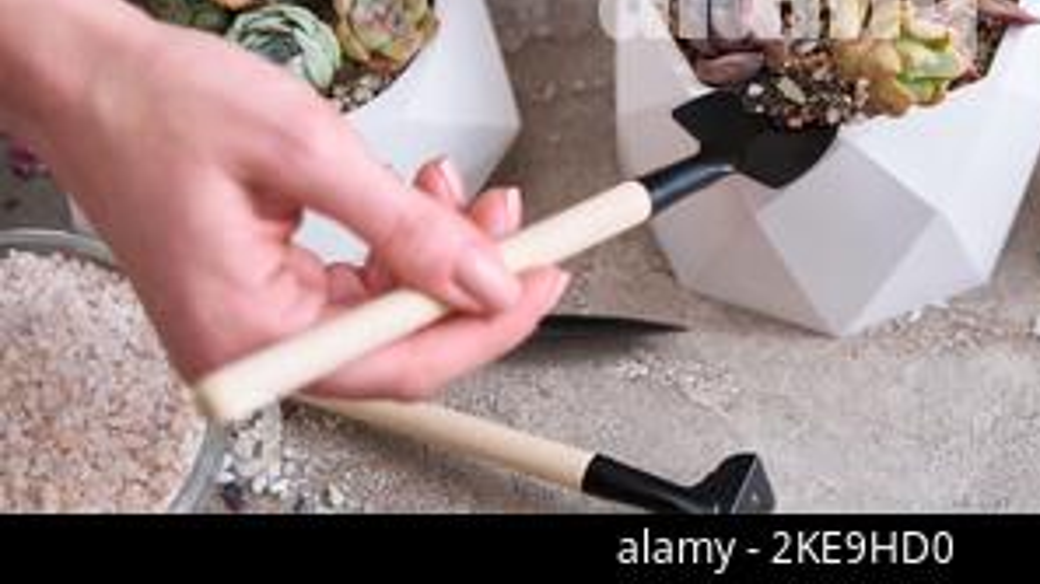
Query: How much distance lies between the garden trowel near (527, 253) and the potted succulent arrangement near (852, 33), point to point?
Result: The segment joining the garden trowel near (527, 253) and the potted succulent arrangement near (852, 33) has a length of 13.3 centimeters.
Query: What is the longest measurement of the garden trowel near (527, 253)?
Result: The physical length of the garden trowel near (527, 253) comes to roughly 20.5 centimeters.
Query: Estimate depth: the potted succulent arrangement near (852, 33).
Result: The potted succulent arrangement near (852, 33) sits 99.3 centimeters from the camera.
